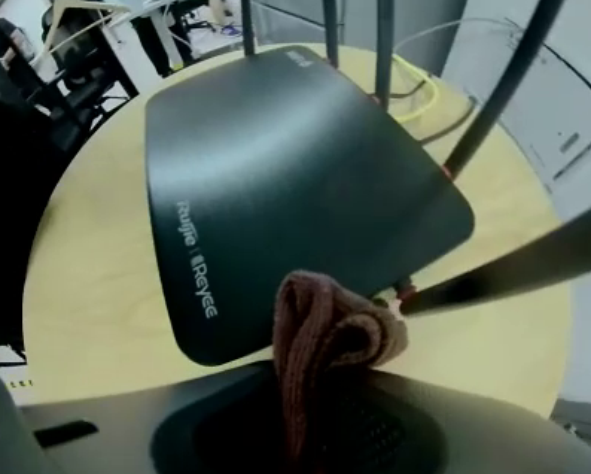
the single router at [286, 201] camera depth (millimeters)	125
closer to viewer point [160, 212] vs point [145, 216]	point [160, 212]
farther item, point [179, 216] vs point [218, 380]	point [179, 216]
